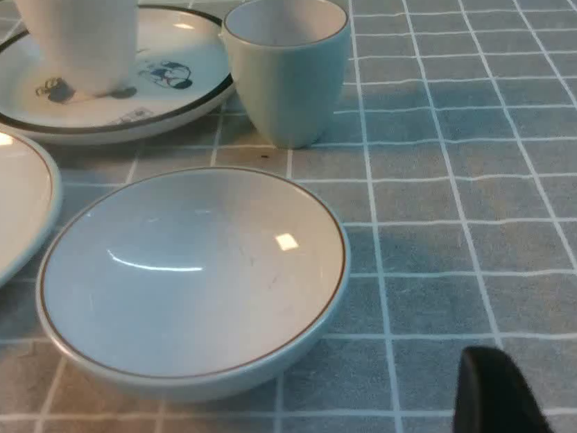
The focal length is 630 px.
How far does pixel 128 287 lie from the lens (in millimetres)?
290

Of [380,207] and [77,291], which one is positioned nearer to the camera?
[77,291]

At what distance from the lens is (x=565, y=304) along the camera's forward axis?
0.283 m

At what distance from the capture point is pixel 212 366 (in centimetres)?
26.8

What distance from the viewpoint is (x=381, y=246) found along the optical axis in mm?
320

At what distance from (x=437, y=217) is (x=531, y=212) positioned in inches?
1.98

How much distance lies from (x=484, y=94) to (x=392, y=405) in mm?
258

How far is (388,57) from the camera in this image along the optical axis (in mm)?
477

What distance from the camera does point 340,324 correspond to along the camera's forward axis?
0.283 meters

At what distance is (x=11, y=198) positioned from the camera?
355mm

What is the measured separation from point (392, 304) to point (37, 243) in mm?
172

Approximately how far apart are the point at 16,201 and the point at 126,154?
7.3 cm

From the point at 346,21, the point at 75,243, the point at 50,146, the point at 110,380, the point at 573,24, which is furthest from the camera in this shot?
the point at 573,24

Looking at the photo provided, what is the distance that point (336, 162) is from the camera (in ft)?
1.241

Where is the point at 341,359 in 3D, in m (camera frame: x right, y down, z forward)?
(0.023, 0.061, 0.268)

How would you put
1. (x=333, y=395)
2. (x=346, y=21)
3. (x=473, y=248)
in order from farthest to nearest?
(x=346, y=21) > (x=473, y=248) > (x=333, y=395)

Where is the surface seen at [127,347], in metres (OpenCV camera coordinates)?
(-0.067, 0.054, 0.264)

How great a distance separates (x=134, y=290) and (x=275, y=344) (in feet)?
0.232

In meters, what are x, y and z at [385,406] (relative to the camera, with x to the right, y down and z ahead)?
(0.039, 0.076, 0.249)

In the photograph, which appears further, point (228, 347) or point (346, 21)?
point (346, 21)

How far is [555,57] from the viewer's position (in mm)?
463

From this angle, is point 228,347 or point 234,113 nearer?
point 228,347

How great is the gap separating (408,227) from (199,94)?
0.177 m
